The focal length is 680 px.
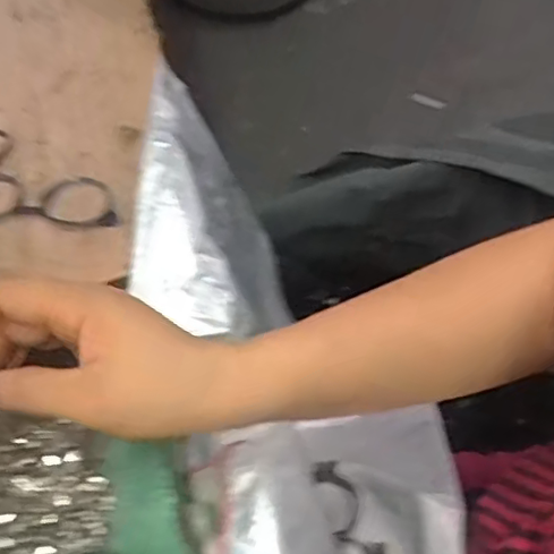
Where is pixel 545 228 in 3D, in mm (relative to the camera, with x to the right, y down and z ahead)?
(150, -26, 392)

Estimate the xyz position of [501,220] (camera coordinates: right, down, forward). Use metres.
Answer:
(0.463, -0.114, 1.445)

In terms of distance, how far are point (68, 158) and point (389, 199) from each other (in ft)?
3.055

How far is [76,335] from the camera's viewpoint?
1.078ft

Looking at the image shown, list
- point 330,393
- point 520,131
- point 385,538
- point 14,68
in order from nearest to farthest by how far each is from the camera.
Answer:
point 330,393 → point 385,538 → point 14,68 → point 520,131

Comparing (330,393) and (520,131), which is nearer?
(330,393)

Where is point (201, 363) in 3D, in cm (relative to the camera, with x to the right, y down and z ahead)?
(-3.7, 4.2, 33.0)

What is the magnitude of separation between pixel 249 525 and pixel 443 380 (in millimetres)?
153

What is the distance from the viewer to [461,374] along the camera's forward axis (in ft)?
1.240

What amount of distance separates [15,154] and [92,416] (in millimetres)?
423

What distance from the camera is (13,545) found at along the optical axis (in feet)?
1.182

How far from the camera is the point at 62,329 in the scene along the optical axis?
329 millimetres

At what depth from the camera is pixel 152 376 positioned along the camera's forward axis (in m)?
0.320

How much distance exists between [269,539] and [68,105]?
503 mm

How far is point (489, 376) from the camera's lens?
38.4cm

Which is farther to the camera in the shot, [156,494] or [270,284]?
[270,284]

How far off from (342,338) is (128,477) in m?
0.149

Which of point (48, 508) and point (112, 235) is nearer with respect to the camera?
point (48, 508)

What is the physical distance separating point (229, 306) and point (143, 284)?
6.6 centimetres

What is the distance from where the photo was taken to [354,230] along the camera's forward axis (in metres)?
1.470

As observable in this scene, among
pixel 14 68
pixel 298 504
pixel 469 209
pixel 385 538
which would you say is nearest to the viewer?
pixel 298 504

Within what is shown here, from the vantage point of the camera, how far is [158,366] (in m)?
0.323

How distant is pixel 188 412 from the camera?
1.056 ft
